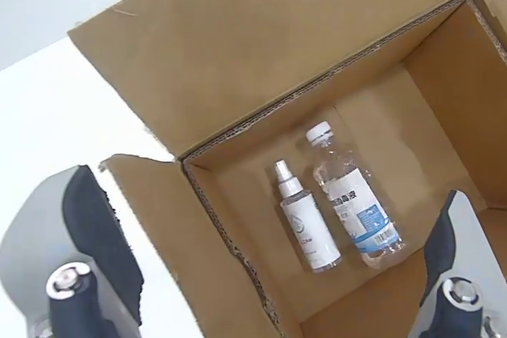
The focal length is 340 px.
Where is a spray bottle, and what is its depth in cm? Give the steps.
Pixel: (307, 217)
Endpoints: (276, 161), (328, 268)
Apparent size = sqrt((328 - 276)**2 + (268 - 161)**2) = 119 px
True size ~ 14.2 cm
Depth = focal length * true size / apparent size = 340 * 14.2 / 119 = 40.6 cm
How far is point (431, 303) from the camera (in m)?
0.085
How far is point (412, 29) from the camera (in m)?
0.297
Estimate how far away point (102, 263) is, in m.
0.089
